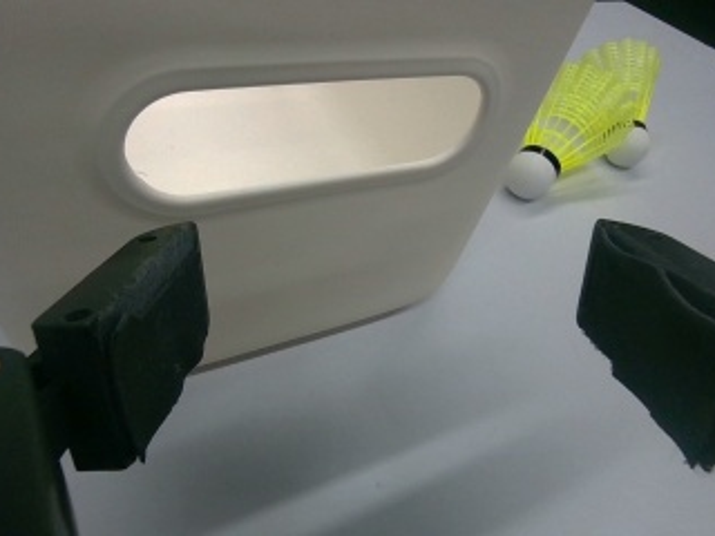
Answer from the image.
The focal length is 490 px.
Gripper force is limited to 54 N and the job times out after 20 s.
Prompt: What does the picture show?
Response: A gripper's two dark jaws are over a pale surface, near a white bin-like object with an oval slot and two yellow shuttlecocks with white tips.

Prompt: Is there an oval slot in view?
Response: Yes, there is.

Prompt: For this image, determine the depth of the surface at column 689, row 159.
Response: 0.350 m

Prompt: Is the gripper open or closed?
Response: It's open.

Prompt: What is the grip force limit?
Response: The grip force limit is 54 N.

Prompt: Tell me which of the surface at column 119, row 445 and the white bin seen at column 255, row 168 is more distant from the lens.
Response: The white bin seen at column 255, row 168

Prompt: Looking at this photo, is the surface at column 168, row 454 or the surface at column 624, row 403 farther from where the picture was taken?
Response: The surface at column 624, row 403

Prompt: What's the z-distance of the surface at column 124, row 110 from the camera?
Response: 0.085 m

